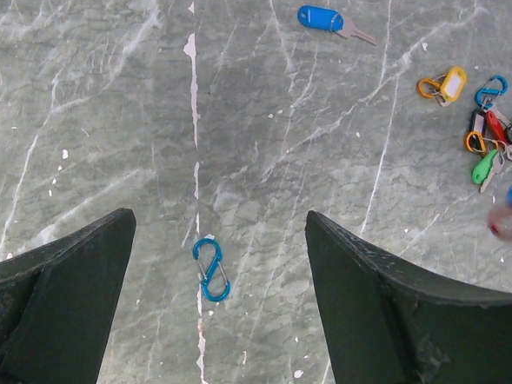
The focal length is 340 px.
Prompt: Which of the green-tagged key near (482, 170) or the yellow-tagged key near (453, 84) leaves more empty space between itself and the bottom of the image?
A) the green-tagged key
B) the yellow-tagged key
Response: B) the yellow-tagged key

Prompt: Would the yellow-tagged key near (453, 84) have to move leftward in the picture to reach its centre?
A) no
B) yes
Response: B) yes

